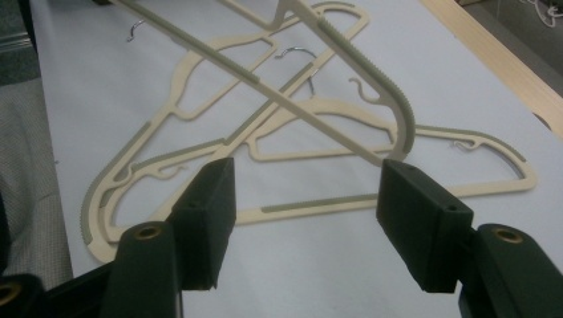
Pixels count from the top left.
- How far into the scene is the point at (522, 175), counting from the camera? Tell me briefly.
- Roughly 0.301m from the viewpoint.
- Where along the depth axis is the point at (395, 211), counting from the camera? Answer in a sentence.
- I'd estimate 0.089m.
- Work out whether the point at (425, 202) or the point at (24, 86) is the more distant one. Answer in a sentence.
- That would be the point at (24, 86).
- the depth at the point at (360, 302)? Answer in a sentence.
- That's 0.229m.
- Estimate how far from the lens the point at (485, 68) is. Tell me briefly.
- 0.379m or so.
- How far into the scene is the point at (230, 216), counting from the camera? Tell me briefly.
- 0.092m or so.
